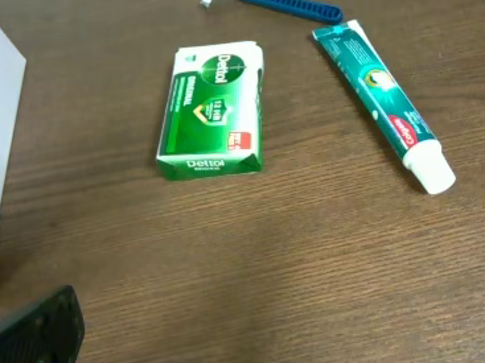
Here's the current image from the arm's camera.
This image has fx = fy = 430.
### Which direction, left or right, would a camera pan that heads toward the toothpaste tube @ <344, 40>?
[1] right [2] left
[1]

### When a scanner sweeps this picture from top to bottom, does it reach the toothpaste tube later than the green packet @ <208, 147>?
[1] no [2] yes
[1]

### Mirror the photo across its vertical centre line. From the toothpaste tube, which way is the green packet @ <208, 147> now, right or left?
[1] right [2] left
[1]

